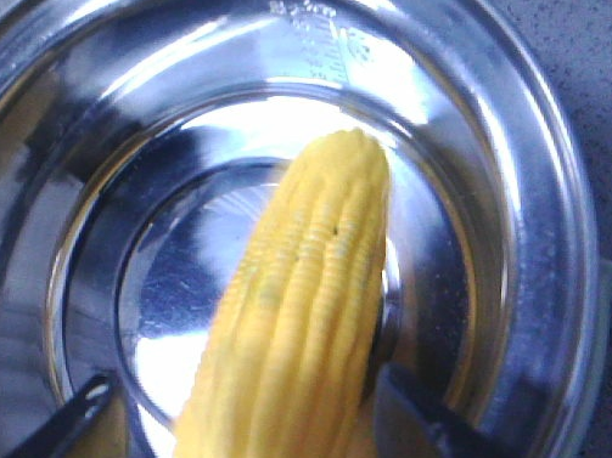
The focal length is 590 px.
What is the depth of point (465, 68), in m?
0.17
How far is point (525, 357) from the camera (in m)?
0.14
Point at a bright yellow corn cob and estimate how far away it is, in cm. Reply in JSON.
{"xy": [267, 420], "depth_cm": 17.5}
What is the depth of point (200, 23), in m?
0.24
